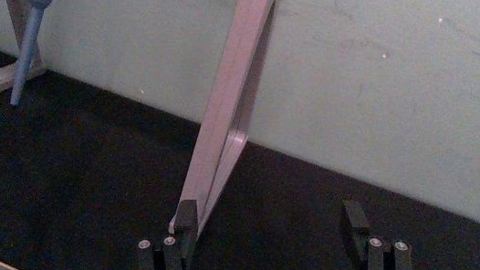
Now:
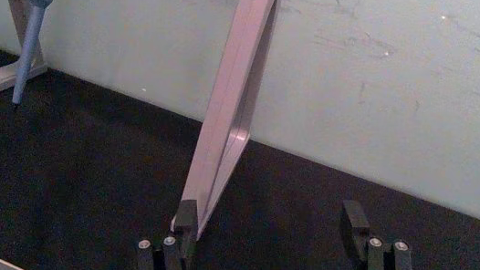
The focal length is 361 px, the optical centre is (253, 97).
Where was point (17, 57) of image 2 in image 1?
[16, 58]
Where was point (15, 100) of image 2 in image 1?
[13, 102]
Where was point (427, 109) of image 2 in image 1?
[424, 112]
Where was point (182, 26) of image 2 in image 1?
[180, 28]
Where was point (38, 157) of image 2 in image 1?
[36, 158]
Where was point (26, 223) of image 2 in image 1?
[24, 224]
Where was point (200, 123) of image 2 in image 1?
[198, 124]
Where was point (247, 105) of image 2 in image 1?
[245, 107]
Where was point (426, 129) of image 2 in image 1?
[423, 131]
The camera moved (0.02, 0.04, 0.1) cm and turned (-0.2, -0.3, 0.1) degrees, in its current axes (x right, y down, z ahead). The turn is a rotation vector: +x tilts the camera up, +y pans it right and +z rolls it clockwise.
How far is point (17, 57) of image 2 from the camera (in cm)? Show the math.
Same point in image 1: (16, 58)
Lens distortion: small
Without the rotation = (16, 58) rotated by (0.2, 0.3, -0.1) degrees = (19, 57)
Shift in x = 19 - 17 = 2 px, too small to triangulate
Depth by eye ≈ 47.8 cm
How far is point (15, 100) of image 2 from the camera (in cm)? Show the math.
Same point in image 1: (13, 102)
Lens distortion: small
Without the rotation = (13, 102) rotated by (0.2, 0.3, -0.1) degrees = (16, 101)
Shift in x = 16 - 15 = 1 px, too small to triangulate
Depth by eye ≈ 28.8 cm
